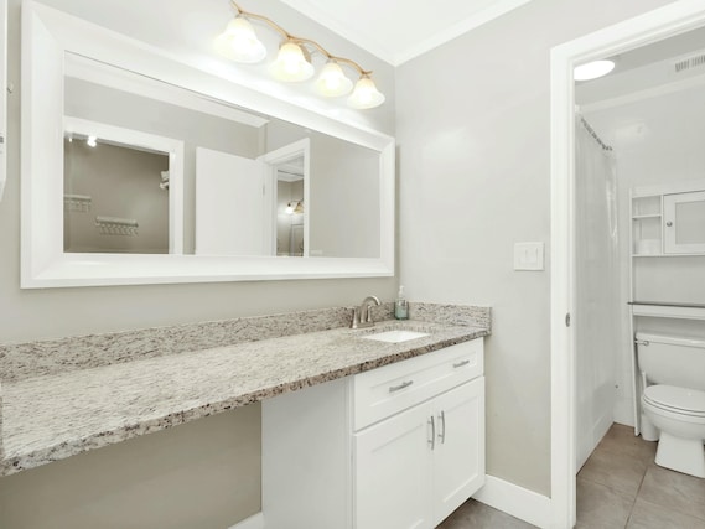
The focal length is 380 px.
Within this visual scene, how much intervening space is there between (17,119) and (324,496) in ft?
4.85

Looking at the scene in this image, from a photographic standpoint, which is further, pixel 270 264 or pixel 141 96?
pixel 270 264

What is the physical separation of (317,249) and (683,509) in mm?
2113

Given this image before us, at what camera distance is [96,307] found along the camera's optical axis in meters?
1.17

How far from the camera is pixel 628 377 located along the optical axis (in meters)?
2.82

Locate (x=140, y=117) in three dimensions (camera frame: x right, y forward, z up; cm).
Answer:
(-73, 127, 51)

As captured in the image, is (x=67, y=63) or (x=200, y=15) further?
(x=200, y=15)

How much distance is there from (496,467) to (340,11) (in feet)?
7.70

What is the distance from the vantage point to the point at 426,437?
1.46 meters

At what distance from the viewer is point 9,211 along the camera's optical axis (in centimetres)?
102

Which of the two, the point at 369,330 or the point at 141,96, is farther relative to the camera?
the point at 369,330

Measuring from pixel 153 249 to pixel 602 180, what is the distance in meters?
2.74

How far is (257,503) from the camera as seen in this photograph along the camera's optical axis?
5.02 feet

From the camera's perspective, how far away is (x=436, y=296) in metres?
2.10

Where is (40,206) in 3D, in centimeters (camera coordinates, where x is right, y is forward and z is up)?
(-91, 107, 17)

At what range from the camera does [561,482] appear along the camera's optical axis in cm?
166

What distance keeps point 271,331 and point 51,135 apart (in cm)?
100

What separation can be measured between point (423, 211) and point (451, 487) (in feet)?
4.45

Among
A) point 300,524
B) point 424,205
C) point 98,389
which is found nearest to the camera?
point 98,389

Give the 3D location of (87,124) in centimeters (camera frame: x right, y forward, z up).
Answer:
(-84, 116, 44)

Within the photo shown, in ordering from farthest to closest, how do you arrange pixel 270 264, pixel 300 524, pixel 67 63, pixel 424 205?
pixel 424 205 > pixel 270 264 > pixel 300 524 > pixel 67 63

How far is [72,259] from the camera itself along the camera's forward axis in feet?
3.70

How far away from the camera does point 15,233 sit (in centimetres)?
103
